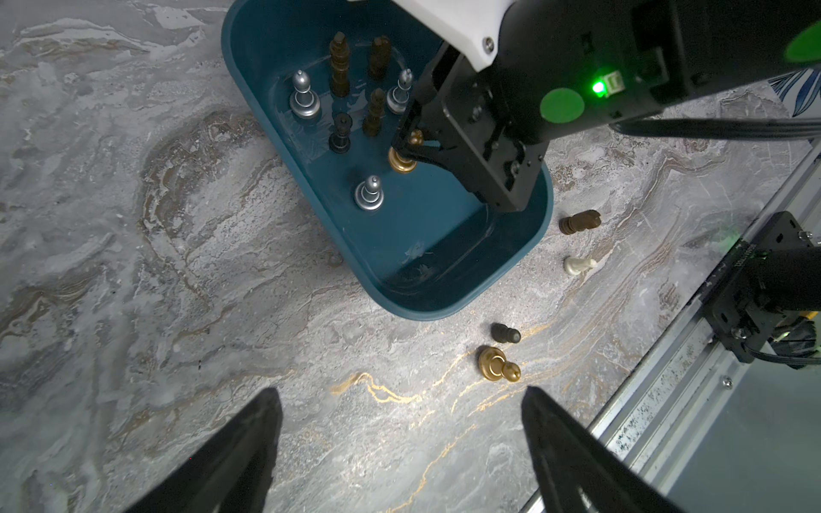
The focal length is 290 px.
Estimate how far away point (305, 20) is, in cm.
22.6
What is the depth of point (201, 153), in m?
0.227
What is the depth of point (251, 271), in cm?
22.0
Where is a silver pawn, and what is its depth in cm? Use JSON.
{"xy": [303, 98], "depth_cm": 23.5}
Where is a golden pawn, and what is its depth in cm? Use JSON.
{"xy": [494, 366], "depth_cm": 23.7}
